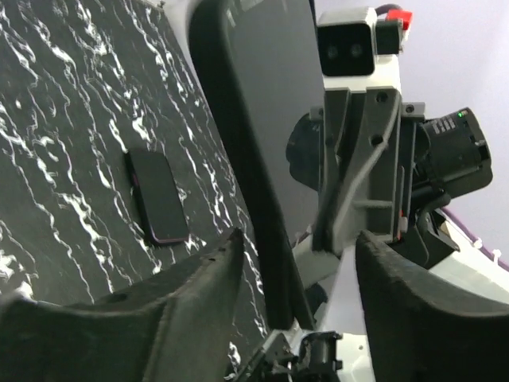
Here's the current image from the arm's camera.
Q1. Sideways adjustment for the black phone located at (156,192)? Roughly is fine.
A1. 22 cm left.

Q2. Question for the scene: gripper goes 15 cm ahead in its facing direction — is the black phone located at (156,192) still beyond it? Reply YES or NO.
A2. YES.

